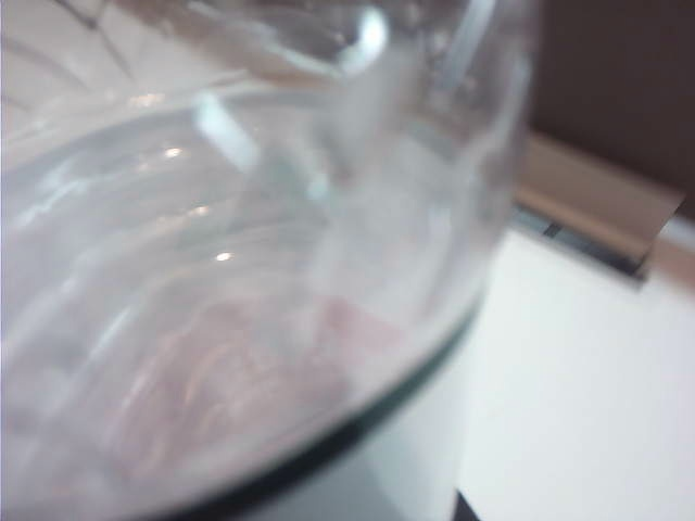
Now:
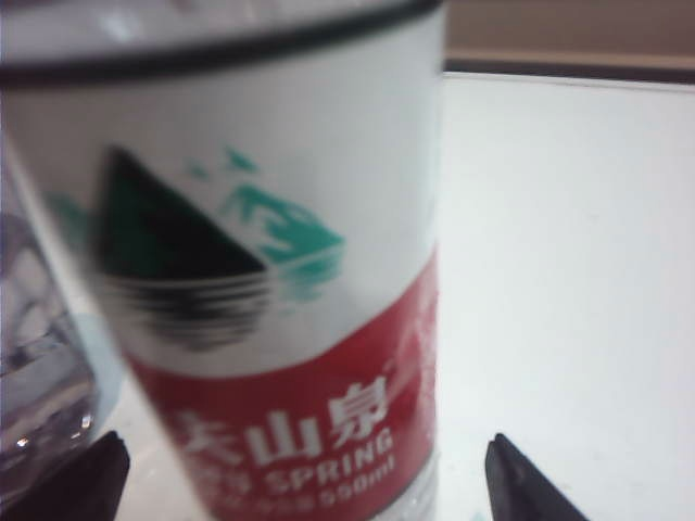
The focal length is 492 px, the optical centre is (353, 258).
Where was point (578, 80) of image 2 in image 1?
[519, 221]
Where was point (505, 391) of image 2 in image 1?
out of view
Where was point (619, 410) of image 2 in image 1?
out of view
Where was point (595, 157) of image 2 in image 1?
[513, 330]
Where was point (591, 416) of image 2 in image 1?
out of view
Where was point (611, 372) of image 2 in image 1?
out of view
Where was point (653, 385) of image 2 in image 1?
out of view
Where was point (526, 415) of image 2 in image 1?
out of view
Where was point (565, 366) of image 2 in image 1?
out of view
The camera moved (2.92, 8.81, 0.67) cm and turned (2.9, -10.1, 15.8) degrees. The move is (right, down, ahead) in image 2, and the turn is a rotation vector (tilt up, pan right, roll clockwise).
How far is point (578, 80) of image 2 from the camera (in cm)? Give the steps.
Match in image 1: (519, 221)
Lens distortion: small
Corrected for the turn = (519, 221) rotated by (-2.9, 10.1, -15.8) degrees = (606, 184)
Parallax in y = 184 - 80 = 104 px
Pixels from centre = 184 - 258 = -74 px
Depth = (focal length * move down - pixels from centre * move ahead) / parallax = (492 * 8.81 - (-74) * 0.67) / 104 = (4334.52 - (-49.58)) / 104 = 4384.1 / 104 = 42.2 cm
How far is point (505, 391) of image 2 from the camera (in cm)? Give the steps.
Match in image 1: out of view, so can't triangulate
Depth: about 16.9 cm
